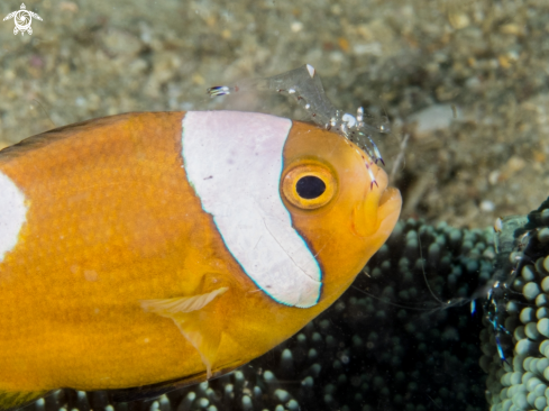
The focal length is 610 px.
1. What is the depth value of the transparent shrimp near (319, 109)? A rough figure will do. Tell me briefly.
Estimated at 81 millimeters.
